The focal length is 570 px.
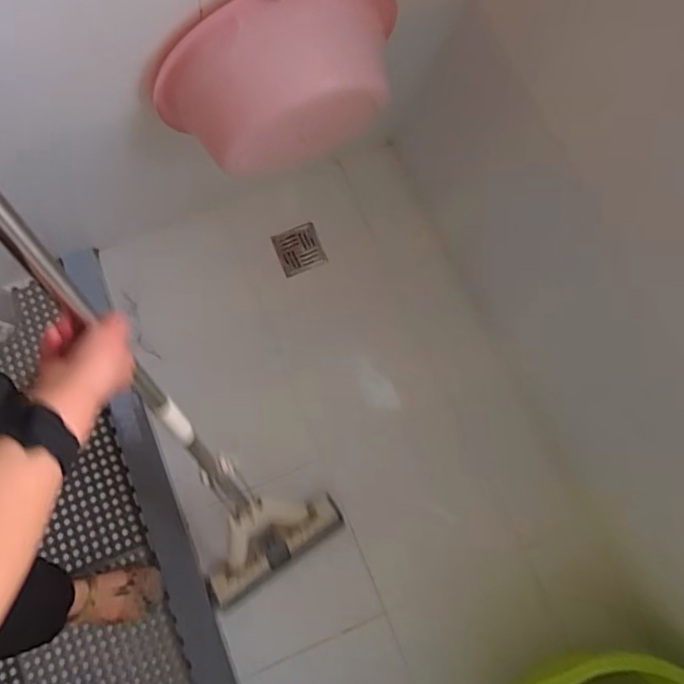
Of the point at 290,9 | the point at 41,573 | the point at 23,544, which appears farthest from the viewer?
the point at 41,573

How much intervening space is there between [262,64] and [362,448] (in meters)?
0.901

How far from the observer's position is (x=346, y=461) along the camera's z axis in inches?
51.54

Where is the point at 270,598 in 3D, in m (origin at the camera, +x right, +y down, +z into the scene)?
(-0.154, 0.501, 1.208)

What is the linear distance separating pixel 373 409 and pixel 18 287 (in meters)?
0.843

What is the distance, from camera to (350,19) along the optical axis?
64.0 centimetres

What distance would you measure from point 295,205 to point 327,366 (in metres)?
0.380

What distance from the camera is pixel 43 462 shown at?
0.353 meters

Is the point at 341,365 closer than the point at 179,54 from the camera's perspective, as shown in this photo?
No

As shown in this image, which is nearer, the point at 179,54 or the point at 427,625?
the point at 179,54

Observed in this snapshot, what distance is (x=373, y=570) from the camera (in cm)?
127.0

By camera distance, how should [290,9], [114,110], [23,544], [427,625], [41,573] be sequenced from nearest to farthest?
[23,544] < [290,9] < [114,110] < [41,573] < [427,625]

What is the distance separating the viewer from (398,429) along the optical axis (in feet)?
4.410

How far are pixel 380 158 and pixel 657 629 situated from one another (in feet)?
3.449

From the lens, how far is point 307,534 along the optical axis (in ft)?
3.897

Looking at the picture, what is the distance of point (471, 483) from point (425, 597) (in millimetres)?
245

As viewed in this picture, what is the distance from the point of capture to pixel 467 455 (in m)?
1.340

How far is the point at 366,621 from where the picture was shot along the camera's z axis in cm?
123.5

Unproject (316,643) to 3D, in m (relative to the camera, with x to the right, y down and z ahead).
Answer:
(-0.064, 0.574, 1.207)

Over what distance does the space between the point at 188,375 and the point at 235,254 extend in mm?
302

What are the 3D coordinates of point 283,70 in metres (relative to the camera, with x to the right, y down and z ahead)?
(-0.068, -0.320, 0.625)

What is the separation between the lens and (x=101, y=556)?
1152 millimetres

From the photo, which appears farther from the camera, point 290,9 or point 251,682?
point 251,682
